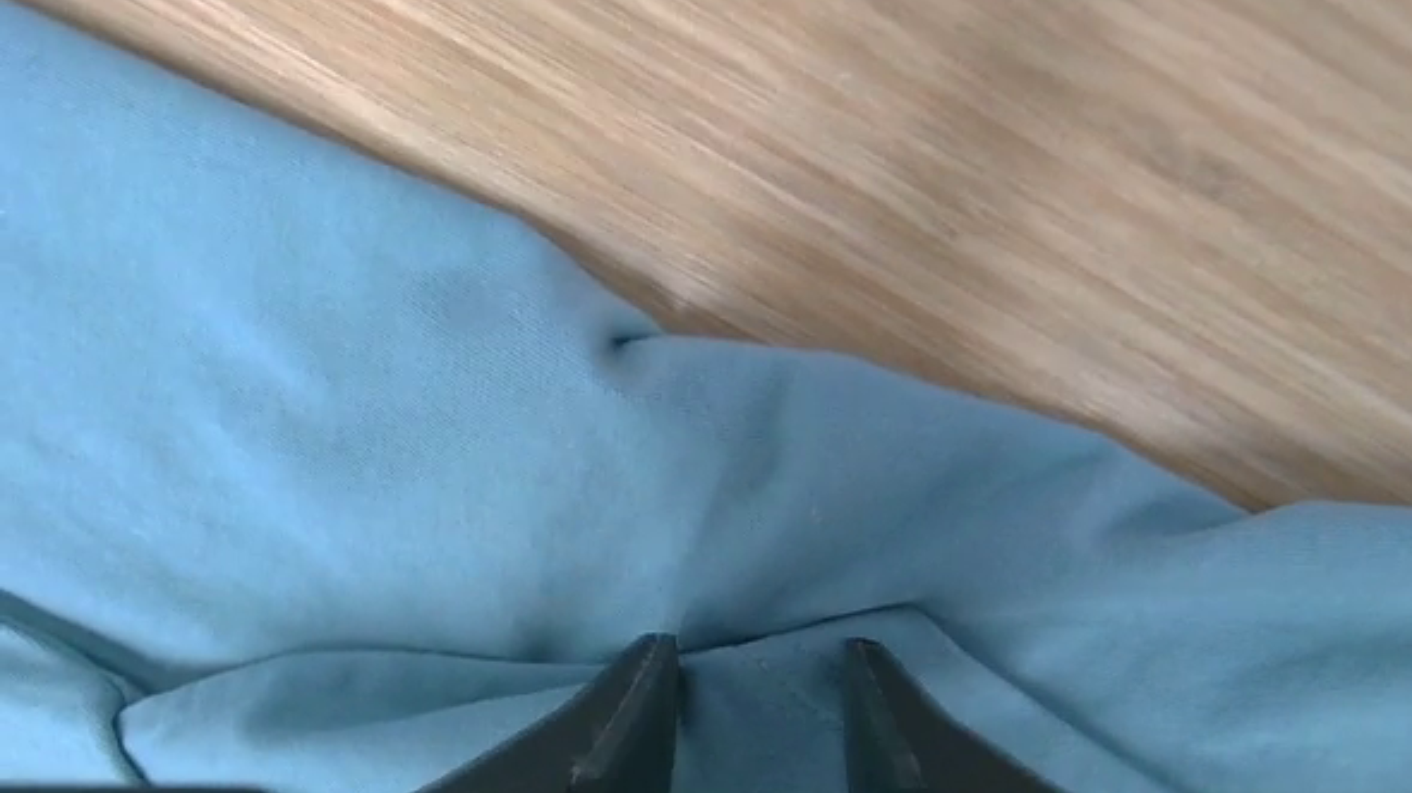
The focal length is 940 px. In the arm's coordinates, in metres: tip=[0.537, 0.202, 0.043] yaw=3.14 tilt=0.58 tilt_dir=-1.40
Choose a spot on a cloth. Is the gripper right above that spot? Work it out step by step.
Cloth: pixel (353, 477)
Where the gripper would land: (756, 641)
Offset right in the image ≈ -0.070 m
Offset up in the image ≈ 0.024 m
Image right, in the arm's axes = (cos(yaw), sin(yaw)) = (cos(3.14), sin(3.14)) = (-1.000, 0.002)
Image up, in the arm's axes = (-sin(yaw), cos(yaw)) = (-0.002, -1.000)
Move = offset right * image right + offset up * image up = -0.070 * (-1.000, 0.002) + 0.024 * (-0.002, -1.000) = (0.070, -0.024) m
Goal = tip + move = (0.537, 0.202) + (0.070, -0.024) = (0.607, 0.178) m
Length of the move = sqrt(0.070^2 + (-0.024)^2) = 0.074 m
Lined up (within 0.02 m)? 0.074 >= 0.02, so no
